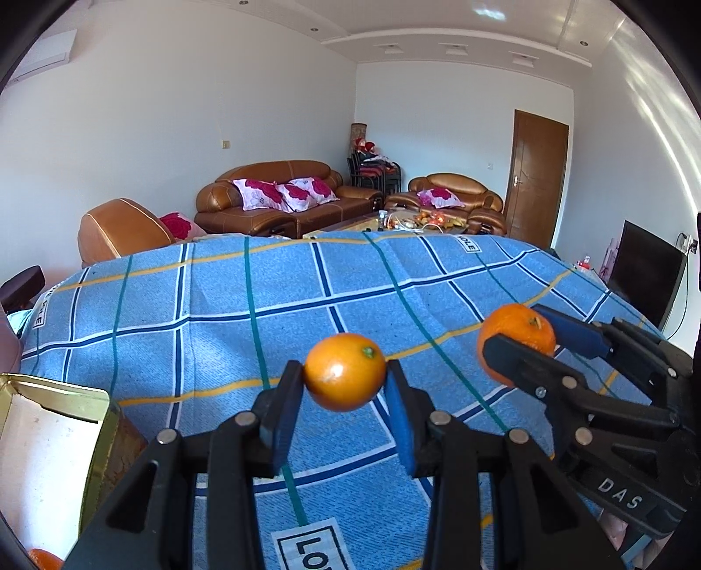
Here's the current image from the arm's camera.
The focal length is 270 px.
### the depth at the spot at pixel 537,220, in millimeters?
3152

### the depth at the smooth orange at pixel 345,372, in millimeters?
101

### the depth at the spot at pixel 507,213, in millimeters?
3357

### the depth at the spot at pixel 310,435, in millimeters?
163

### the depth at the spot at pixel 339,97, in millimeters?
3282

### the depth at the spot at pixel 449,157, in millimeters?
3374

